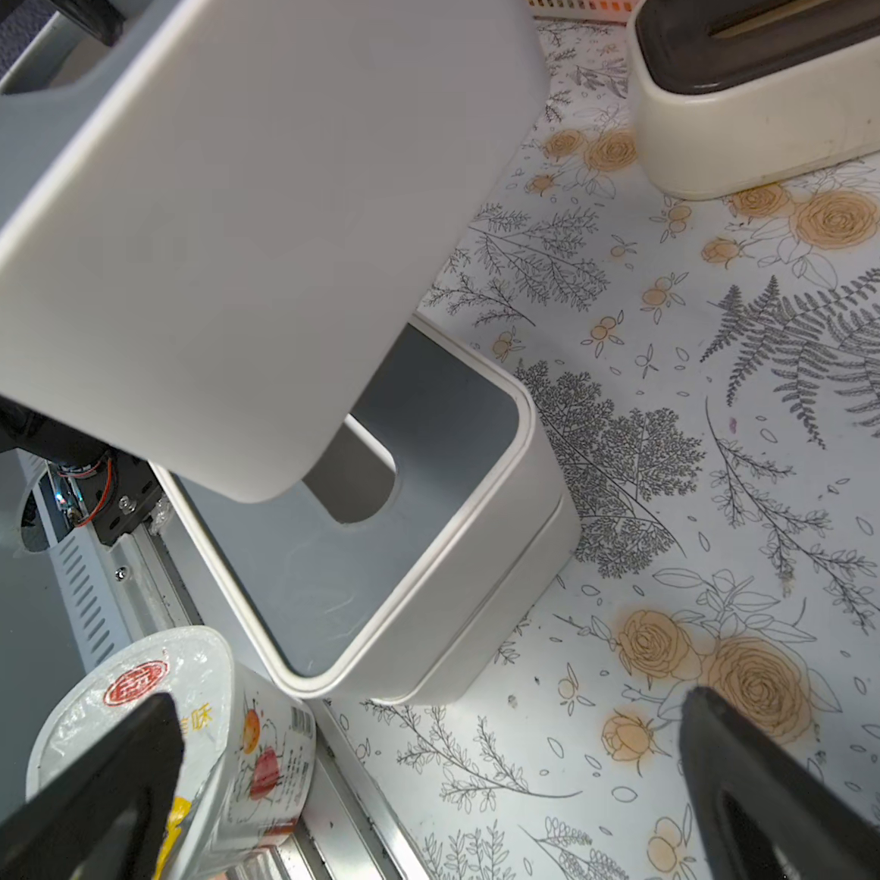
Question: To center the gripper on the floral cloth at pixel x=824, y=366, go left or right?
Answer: Right.

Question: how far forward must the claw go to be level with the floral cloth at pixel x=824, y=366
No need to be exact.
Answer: ~0.18 m.

